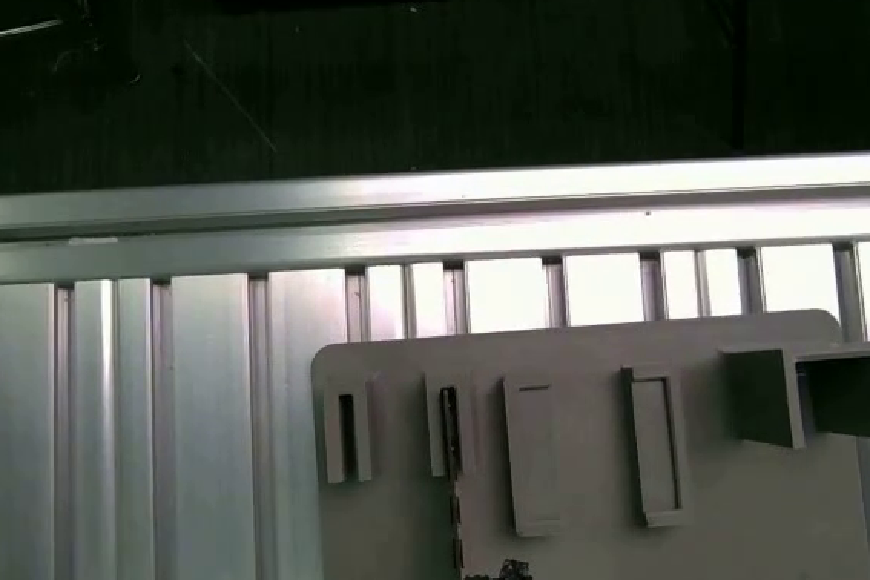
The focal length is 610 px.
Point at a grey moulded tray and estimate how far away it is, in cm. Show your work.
Pixel: (663, 465)
Edge pixels: (323, 531), (859, 498)
Apparent size = sqrt((859 - 323)**2 + (531 - 498)**2) = 537 px
Real size ~ 20.7 cm
Depth = focal length * real size / apparent size = 610 * 20.7 / 537 = 23.5 cm
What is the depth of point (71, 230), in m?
0.245
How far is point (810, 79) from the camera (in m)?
1.065
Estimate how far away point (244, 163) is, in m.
1.056
